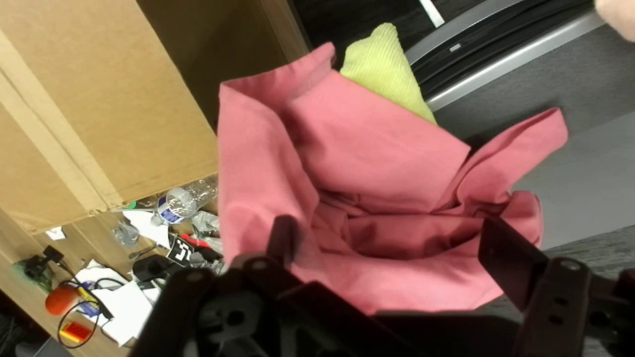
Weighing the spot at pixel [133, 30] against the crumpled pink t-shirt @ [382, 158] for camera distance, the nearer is the crumpled pink t-shirt @ [382, 158].
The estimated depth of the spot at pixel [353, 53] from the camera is 19.4 cm.
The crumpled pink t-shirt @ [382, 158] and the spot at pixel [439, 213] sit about 5.3 cm from each other.
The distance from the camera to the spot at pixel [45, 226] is 47.9 cm.
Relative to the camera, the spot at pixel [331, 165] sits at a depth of 19.5 cm.
